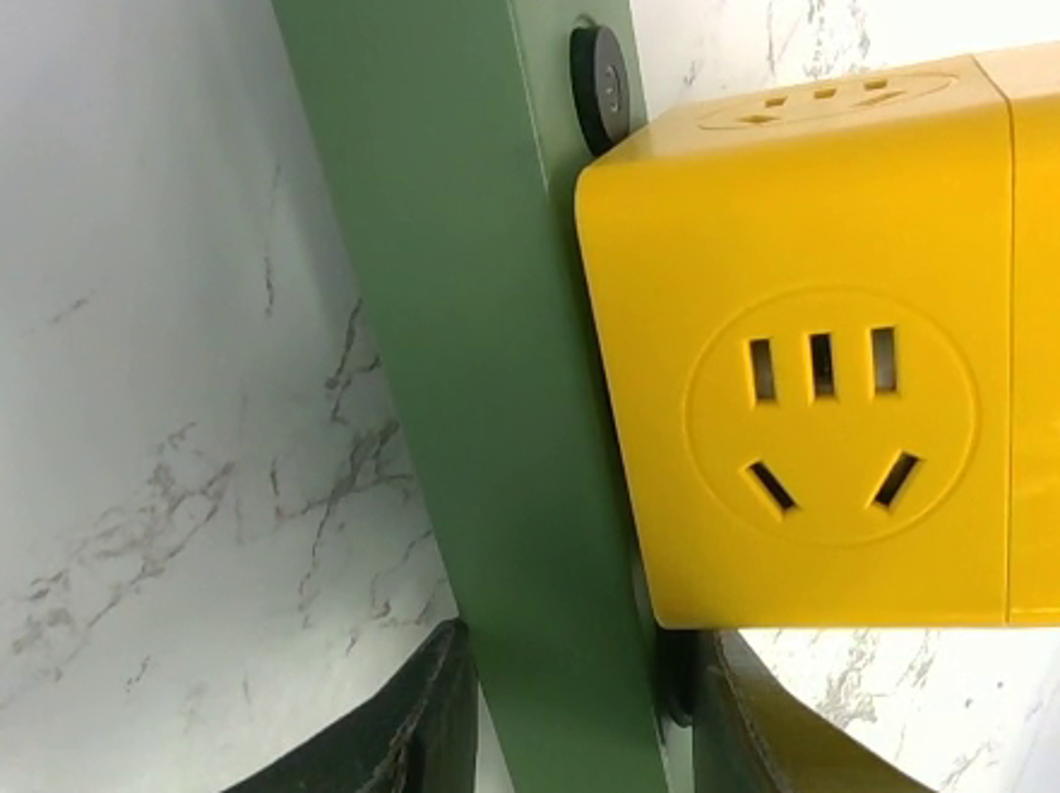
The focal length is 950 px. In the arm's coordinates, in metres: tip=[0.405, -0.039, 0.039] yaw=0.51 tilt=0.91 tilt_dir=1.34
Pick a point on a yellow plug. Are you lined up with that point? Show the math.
Yellow plug: at (888, 294)
Going straight down, the gripper lands at: (585, 642)
Gap right in the image ≈ -0.006 m, ignoring height (the point only appears right of the landing spot because of the viewpoint)
Gap up in the image ≈ 0.055 m
Image right, in the arm's axes = (cos(yaw), sin(yaw)) = (cos(0.51), sin(0.51)) = (0.873, 0.488)
Image up, in the arm's axes = (-sin(yaw), cos(yaw)) = (-0.488, 0.873)
Move = gap right × image right + gap up × image up = -0.006 × (0.873, 0.488) + 0.055 × (-0.488, 0.873) = (-0.032, 0.045) m
Goal = tip + move = (0.405, -0.039) + (-0.032, 0.045) = (0.373, 0.006) m
Length of the move = √((-0.032)² + 0.045²) = 0.055 m
Lined up (within 0.02 m)? 0.055 ≥ 0.02, so no
